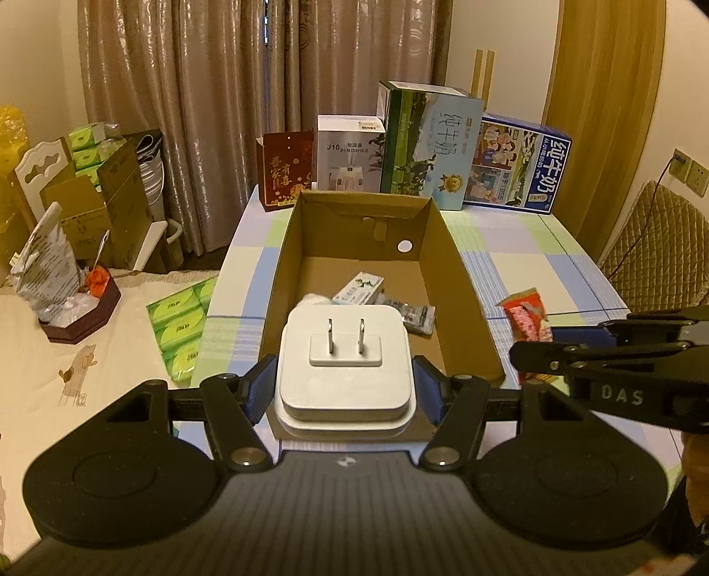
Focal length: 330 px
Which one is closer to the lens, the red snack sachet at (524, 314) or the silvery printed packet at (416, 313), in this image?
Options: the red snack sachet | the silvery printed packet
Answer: the red snack sachet
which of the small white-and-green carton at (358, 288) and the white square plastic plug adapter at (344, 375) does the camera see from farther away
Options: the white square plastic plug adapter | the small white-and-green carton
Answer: the small white-and-green carton
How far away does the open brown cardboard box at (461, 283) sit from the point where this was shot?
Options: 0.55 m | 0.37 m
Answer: 0.37 m
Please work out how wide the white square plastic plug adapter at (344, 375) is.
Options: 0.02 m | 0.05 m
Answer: 0.05 m
